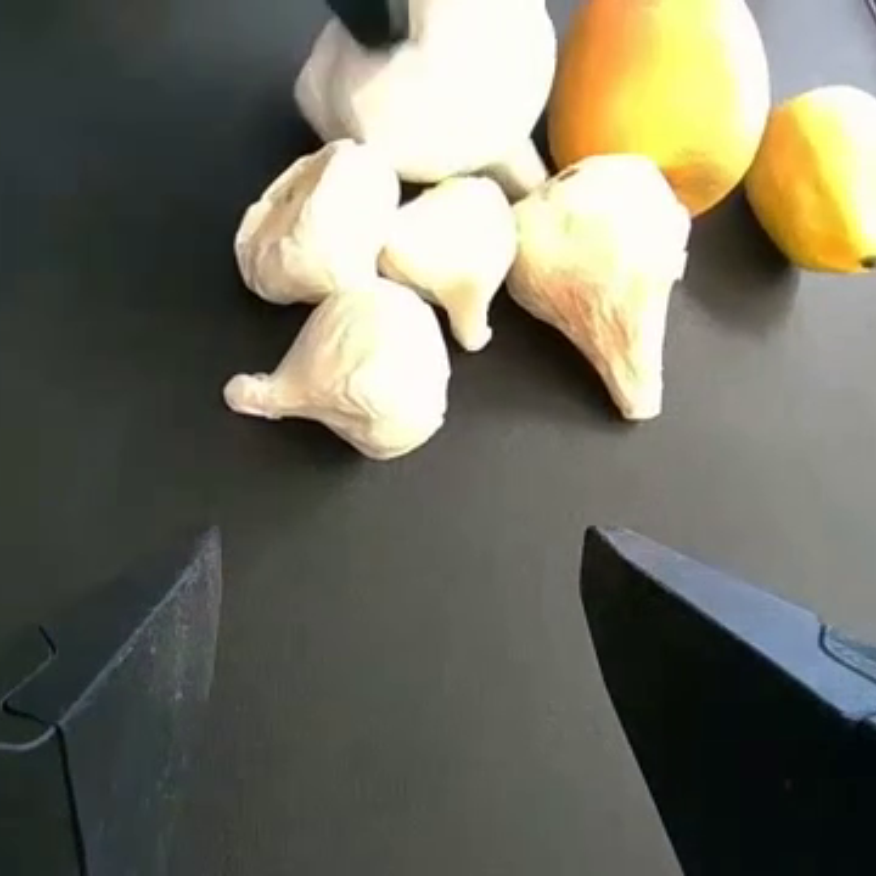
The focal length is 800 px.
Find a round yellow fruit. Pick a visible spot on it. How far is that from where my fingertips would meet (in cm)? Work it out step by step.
Where the fingertips would meet: at (425, 575), depth ≈ 10.9 cm
Round yellow fruit: at (833, 183), depth ≈ 25.0 cm
Ahead = object depth - fingertip depth = 25.0 - 10.9 = 14.1 cm
Right of the fingertips ≈ 14.4 cm
Down from the fingertips ≈ -10.0 cm
Total distance = sqrt(ahead^2 + right^2 + down^2) = sqrt(14.1^2 + 14.4^2 + (-10.0)^2) = 22.5 cm
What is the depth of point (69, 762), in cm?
5.9
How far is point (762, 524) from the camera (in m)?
0.227
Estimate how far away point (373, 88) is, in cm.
16.1
